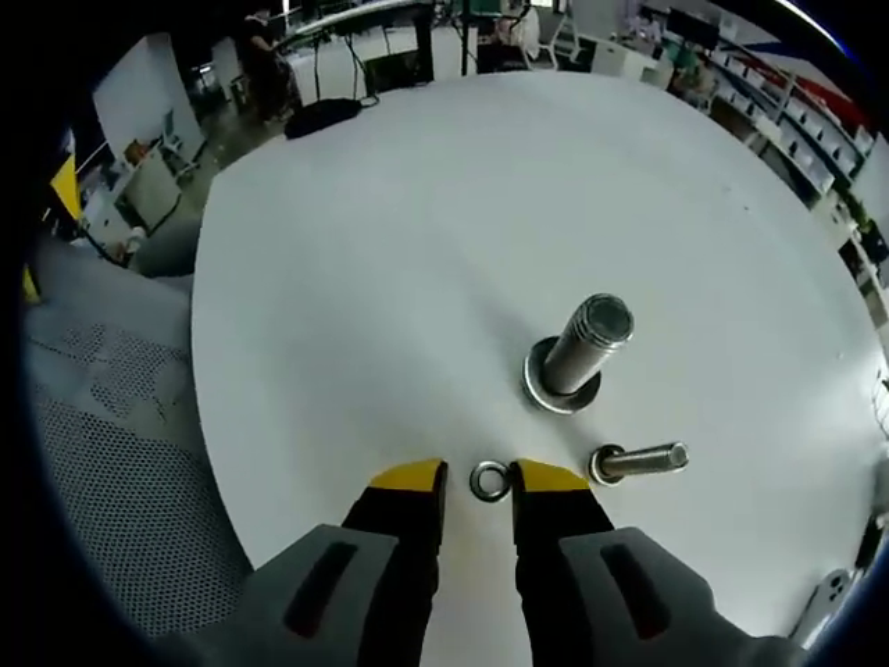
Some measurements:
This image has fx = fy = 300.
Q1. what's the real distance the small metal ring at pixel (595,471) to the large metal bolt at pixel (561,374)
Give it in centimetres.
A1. 5.3

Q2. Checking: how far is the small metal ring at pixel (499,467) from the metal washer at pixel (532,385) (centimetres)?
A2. 4.1

